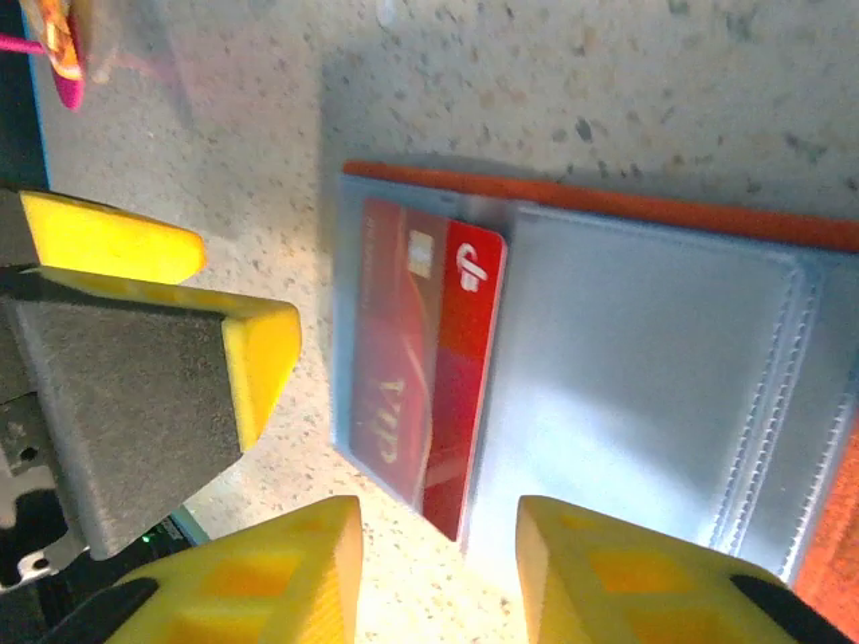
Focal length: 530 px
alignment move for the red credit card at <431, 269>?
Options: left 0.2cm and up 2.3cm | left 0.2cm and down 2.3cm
left 0.2cm and up 2.3cm
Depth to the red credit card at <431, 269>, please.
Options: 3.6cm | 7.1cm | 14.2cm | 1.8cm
14.2cm
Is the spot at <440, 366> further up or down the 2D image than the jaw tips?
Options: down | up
up
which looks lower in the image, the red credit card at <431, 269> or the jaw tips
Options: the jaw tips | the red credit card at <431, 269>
the jaw tips
